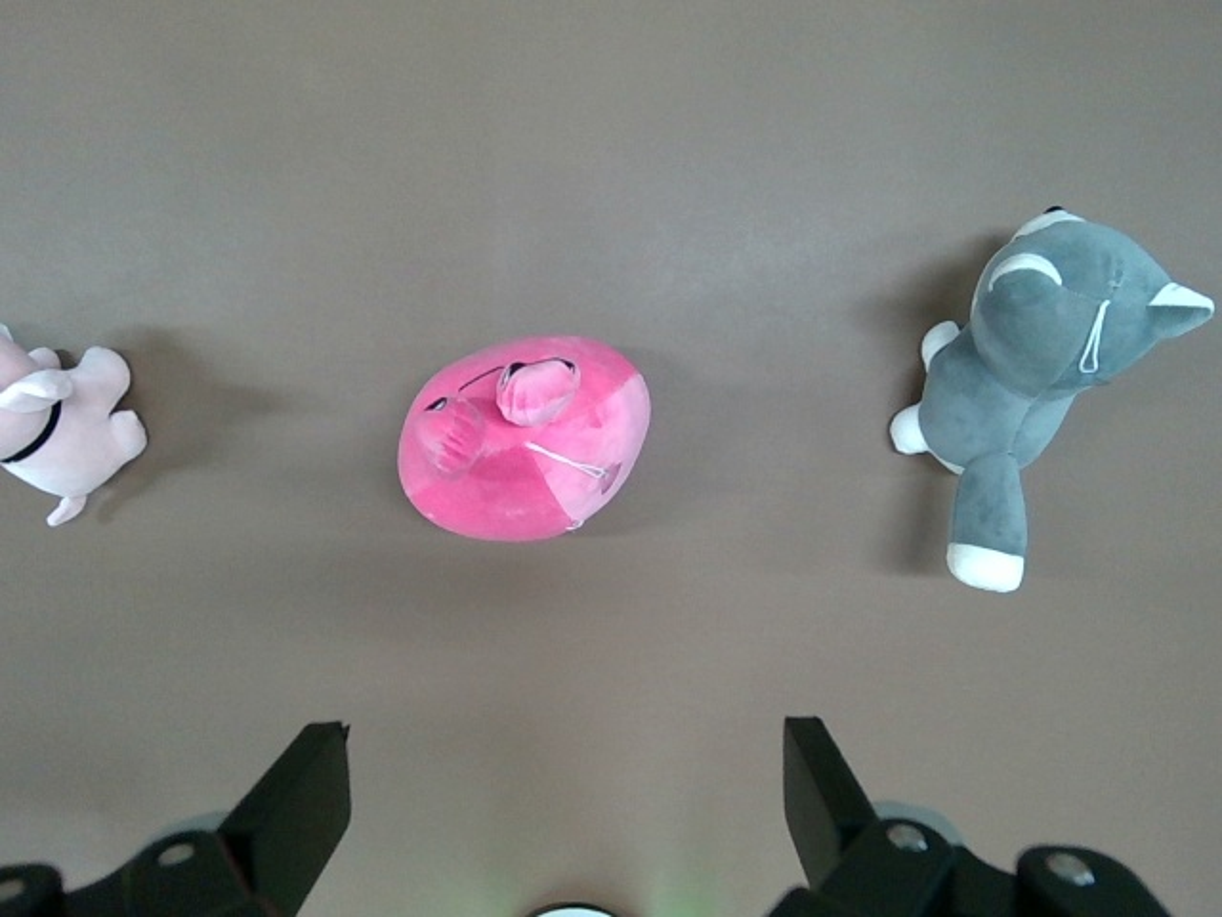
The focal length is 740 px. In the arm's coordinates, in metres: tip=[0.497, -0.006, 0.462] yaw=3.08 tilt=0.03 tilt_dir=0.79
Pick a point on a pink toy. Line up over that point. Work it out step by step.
Pink toy: at (526, 440)
Where the gripper would land: (606, 476)
Offset right in the image ~ -0.050 m
Offset up in the image ~ 0.030 m
Image right, in the arm's axes = (cos(yaw), sin(yaw)) = (cos(3.08), sin(3.08)) = (-0.998, 0.062)
Image up, in the arm's axes = (-sin(yaw), cos(yaw)) = (-0.062, -0.998)
Move = offset right * image right + offset up * image up = -0.050 * (-0.998, 0.062) + 0.030 * (-0.062, -0.998) = (0.048, -0.033) m
Goal = tip + move = (0.497, -0.006) + (0.048, -0.033) = (0.545, -0.039) m
Length of the move = sqrt(0.048**2 + (-0.033)**2) = 0.058 m
Lined up before the move (within 0.02 m)? 0.058 >= 0.02, so no
